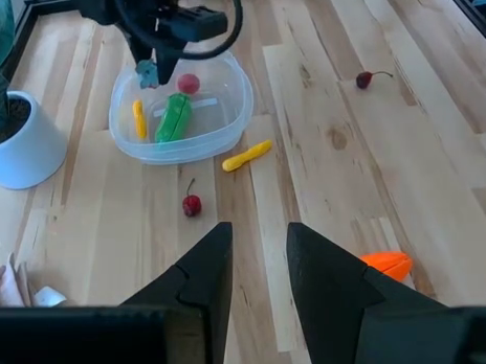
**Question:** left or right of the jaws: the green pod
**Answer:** left

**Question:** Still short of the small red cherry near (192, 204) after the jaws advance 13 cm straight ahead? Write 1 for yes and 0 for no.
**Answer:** 1

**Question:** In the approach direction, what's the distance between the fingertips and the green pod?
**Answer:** 33.1 cm

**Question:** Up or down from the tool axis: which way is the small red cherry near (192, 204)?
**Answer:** down

